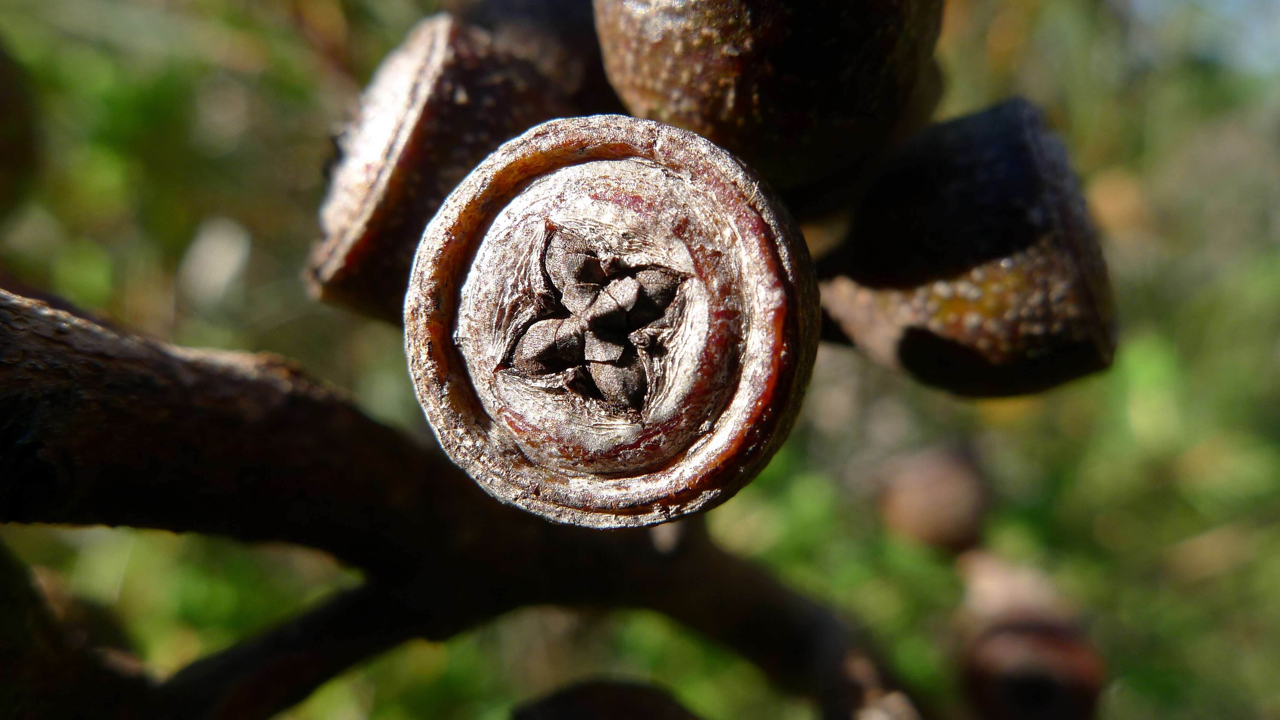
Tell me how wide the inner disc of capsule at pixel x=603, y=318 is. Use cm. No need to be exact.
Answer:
My estimate is 1 cm.
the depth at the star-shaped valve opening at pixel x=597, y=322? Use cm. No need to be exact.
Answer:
That's 3 cm.
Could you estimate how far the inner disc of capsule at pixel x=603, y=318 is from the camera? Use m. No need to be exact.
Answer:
The camera is 0.03 m from the inner disc of capsule at pixel x=603, y=318.
